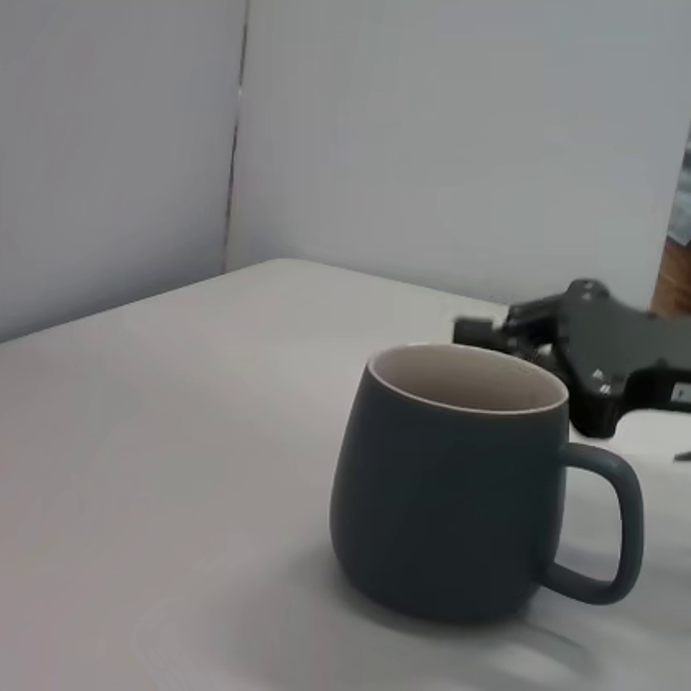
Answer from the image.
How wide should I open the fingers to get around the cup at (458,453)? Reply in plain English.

Width-wise, the cup at (458,453) comes in at 11.9 cm.

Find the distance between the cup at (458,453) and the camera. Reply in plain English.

The cup at (458,453) appears at a camera distance of 36.8 cm.

